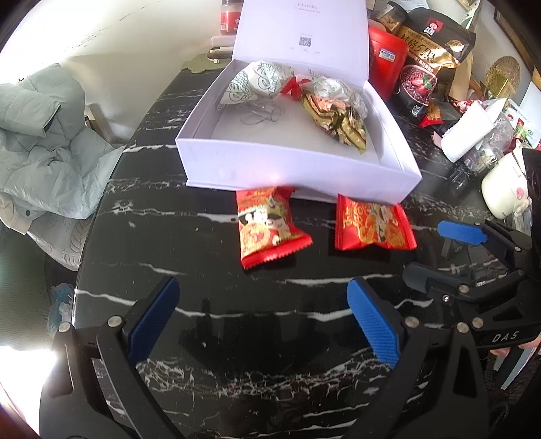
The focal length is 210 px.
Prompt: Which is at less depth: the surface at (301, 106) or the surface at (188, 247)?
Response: the surface at (188, 247)

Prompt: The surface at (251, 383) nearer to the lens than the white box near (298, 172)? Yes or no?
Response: yes

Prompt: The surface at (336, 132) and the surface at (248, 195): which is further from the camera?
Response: the surface at (336, 132)

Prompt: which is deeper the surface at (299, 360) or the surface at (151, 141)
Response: the surface at (151, 141)

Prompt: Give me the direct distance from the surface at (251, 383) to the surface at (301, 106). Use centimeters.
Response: around 33.6 cm

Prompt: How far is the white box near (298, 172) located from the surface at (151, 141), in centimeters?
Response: around 19.5 cm

